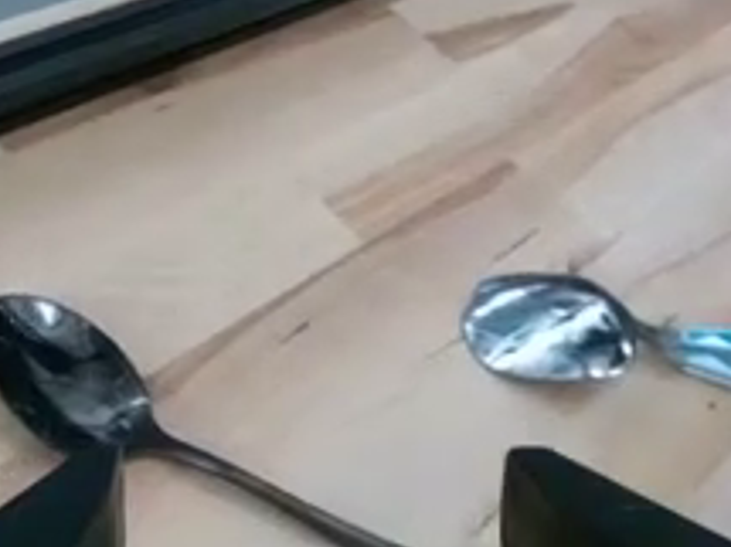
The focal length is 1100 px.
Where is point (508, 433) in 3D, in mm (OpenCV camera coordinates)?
(43, 49, 347)

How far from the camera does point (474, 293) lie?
0.38 metres

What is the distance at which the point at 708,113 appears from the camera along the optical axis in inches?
20.63

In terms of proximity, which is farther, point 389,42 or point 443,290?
point 389,42

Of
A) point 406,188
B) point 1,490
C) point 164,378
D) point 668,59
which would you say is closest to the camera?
point 1,490

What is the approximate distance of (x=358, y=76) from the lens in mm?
435

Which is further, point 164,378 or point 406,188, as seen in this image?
point 406,188

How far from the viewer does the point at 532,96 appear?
0.47 meters

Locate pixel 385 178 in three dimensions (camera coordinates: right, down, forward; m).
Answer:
(0.006, -0.034, 0.402)

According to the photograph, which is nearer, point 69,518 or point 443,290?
point 69,518

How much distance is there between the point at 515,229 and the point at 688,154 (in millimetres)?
120

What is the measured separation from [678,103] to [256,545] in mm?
321

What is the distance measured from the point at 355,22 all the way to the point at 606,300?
0.15 metres

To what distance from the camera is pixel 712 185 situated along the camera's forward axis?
484 millimetres

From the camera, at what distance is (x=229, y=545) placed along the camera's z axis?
282 mm

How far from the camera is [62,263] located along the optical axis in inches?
12.45

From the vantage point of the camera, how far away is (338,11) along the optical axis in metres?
0.46

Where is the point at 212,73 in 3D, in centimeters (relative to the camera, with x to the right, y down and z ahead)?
(-5.7, -7.3, 40.0)

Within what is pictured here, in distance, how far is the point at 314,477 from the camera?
30.7cm

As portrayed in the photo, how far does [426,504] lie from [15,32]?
0.20 m

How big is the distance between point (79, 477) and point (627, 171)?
15.71 inches

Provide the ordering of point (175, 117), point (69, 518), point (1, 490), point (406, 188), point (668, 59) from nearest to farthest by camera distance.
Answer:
1. point (69, 518)
2. point (1, 490)
3. point (175, 117)
4. point (406, 188)
5. point (668, 59)

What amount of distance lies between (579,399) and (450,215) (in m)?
0.08
